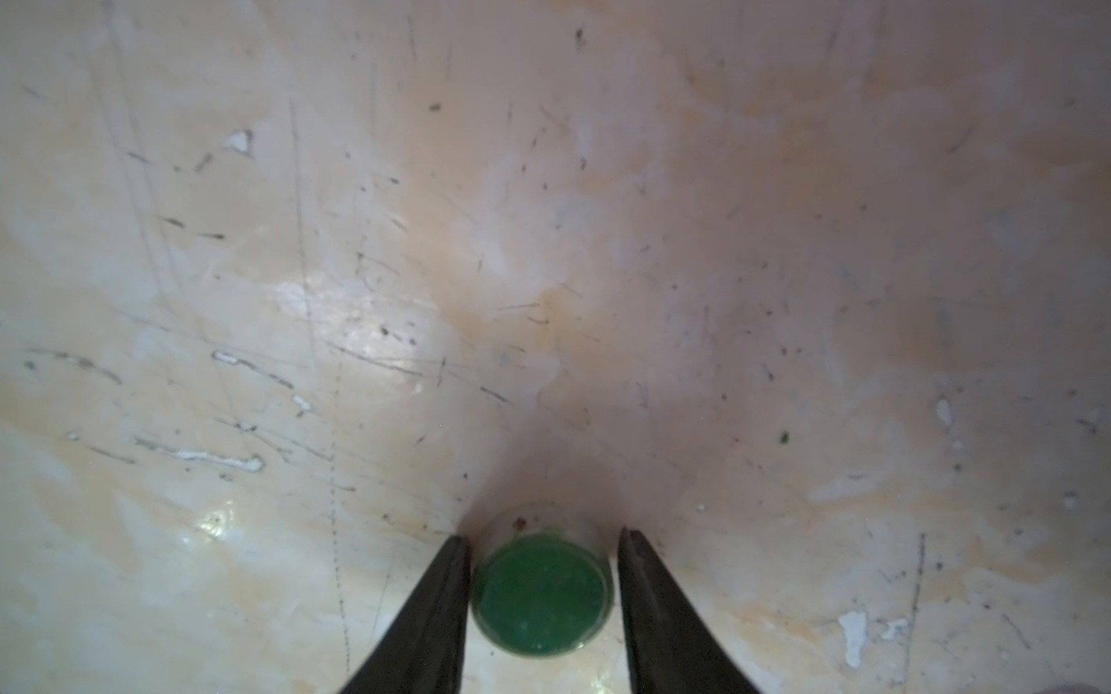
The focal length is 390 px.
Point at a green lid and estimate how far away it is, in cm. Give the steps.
Position in the image: (541, 596)
Edge pixels: (473, 594), (611, 594)
Apparent size = 611 - 473 = 138 px
Actual size ≈ 3.1 cm
Distance from the camera = focal length · actual size / apparent size = 390 · 3.1 / 138 = 8.8 cm
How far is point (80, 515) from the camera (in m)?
0.09
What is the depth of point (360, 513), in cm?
9.3
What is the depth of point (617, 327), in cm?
8.4
